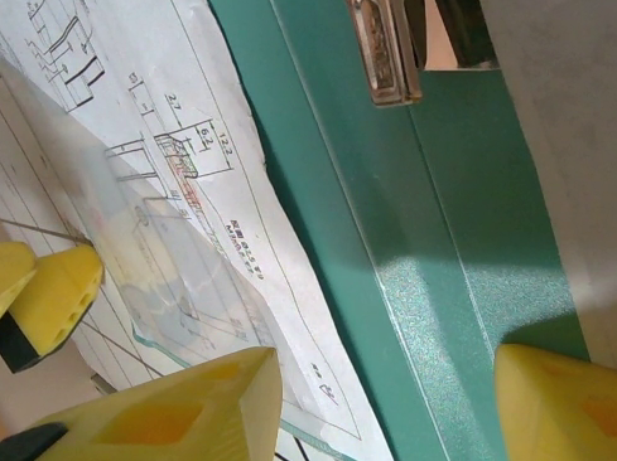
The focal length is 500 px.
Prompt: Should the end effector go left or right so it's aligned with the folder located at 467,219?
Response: right

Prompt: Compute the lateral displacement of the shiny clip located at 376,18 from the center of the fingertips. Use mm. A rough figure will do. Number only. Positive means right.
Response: -2

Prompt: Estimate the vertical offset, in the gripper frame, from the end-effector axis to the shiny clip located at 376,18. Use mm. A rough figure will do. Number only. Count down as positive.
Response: -62

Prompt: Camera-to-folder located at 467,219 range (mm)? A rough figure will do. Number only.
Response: 81

